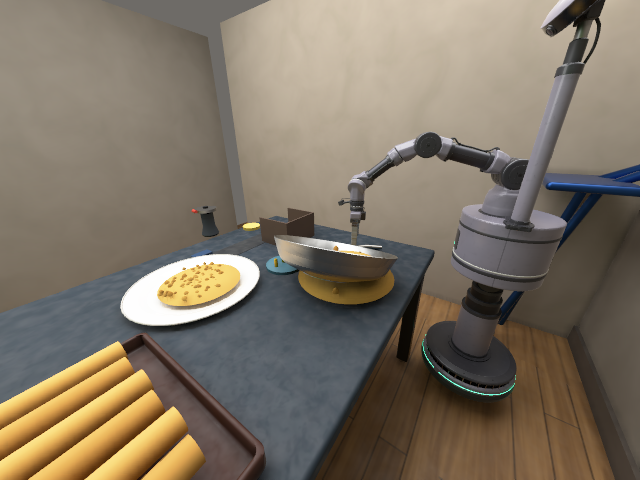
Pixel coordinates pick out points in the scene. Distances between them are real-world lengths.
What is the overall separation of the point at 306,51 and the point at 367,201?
4.504 feet

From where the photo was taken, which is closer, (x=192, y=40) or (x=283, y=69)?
(x=283, y=69)

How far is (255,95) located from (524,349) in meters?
3.14

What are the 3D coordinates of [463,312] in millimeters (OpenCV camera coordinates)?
(705, 356, 1165)

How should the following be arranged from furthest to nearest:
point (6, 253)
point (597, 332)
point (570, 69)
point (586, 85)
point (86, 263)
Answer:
point (86, 263)
point (6, 253)
point (597, 332)
point (586, 85)
point (570, 69)

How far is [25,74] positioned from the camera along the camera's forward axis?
178.2 centimetres

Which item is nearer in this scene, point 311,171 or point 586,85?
point 586,85

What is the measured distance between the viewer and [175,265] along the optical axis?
3.527 ft

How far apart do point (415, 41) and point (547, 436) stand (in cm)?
232.3

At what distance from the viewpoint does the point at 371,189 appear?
2.09 m

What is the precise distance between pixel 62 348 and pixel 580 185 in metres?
2.02

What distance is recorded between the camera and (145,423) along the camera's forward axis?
425mm

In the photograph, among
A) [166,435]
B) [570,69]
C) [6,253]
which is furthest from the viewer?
[6,253]

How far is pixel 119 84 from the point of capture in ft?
7.29

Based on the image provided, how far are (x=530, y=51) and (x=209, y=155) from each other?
123.29 inches

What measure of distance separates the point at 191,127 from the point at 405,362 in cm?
323.3

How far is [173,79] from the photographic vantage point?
8.416ft

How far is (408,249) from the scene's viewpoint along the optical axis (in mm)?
1245

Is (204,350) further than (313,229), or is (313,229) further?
(313,229)

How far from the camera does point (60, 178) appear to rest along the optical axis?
2.04 meters

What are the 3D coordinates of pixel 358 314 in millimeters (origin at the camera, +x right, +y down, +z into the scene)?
(128, 248, 789)

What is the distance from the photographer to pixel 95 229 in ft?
7.54

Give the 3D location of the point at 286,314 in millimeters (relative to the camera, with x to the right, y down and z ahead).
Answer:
(-112, 249, 793)
